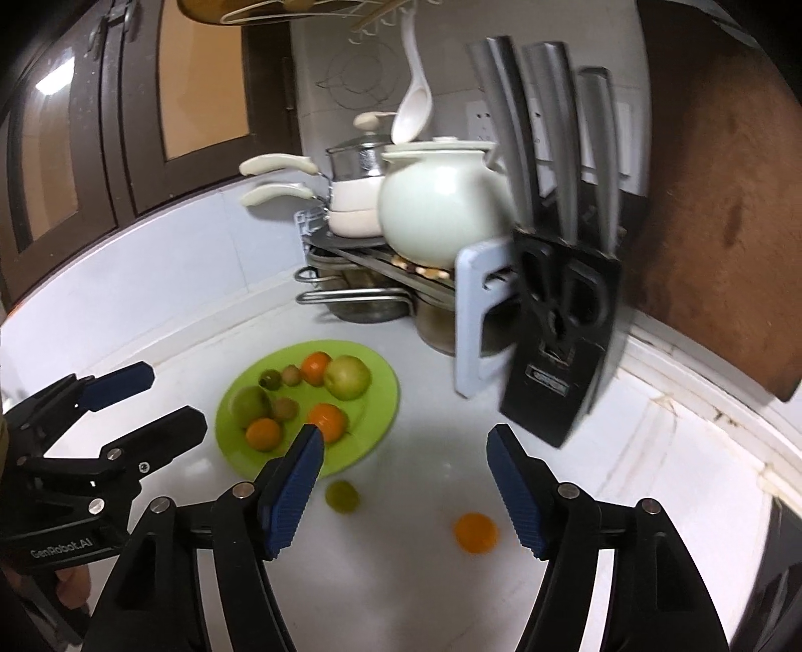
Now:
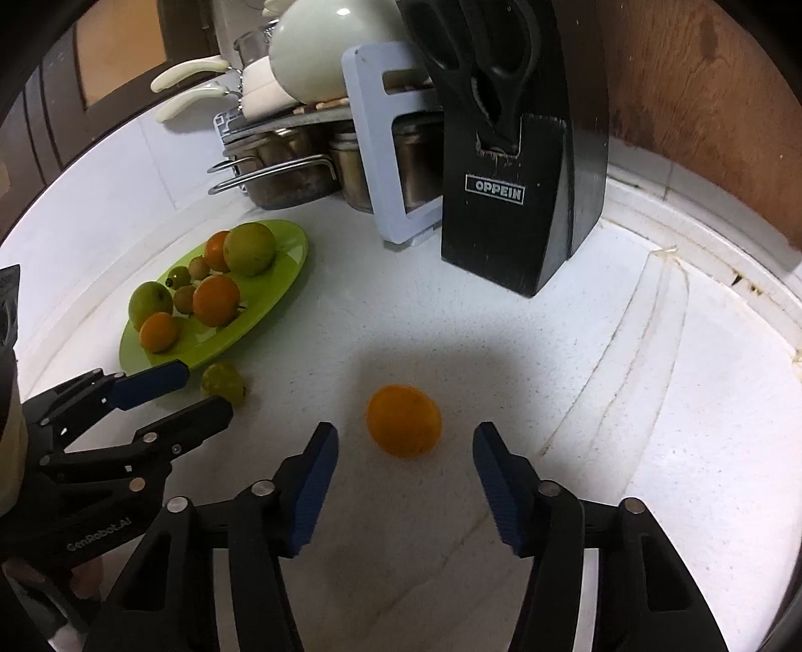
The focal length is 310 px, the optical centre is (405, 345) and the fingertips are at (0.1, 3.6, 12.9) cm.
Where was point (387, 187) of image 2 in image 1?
[471, 361]
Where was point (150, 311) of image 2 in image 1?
[256, 414]
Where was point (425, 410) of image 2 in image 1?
[489, 526]
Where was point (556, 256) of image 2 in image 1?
[580, 418]
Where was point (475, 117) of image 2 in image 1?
[546, 332]
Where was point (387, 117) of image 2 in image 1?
[481, 308]
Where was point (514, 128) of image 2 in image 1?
[570, 348]
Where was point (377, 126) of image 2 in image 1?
[474, 318]
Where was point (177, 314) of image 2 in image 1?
[278, 420]
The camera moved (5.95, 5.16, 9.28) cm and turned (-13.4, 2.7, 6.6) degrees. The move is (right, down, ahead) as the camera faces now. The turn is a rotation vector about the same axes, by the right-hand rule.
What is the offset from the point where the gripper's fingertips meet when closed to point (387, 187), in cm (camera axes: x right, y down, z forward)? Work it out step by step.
Match in image 1: (471, 361)
Lens distortion: too large to triangulate
Depth by eye ~ 20.0 cm
Right of the camera ~ -1.3 cm
Down from the camera ~ -11.2 cm
From the fingertips = (right, down, depth) - fingertips = (-1.3, -11.2, 20.0) - (0.1, 3.6, 12.9) = (-1.4, -14.8, 7.1) cm
Would the fingertips close on that exact spot? no
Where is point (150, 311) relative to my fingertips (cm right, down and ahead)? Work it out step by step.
Match in image 1: (256, 414)
Lens distortion: too large to triangulate
Depth by eye ~ 20.6 cm
Right of the camera ~ -22.8 cm
Down from the camera ~ -3.0 cm
From the fingertips = (right, down, depth) - fingertips = (-22.8, -3.0, 20.6) - (0.1, 3.6, 12.9) = (-22.9, -6.6, 7.7) cm
Would the fingertips close on that exact spot? no
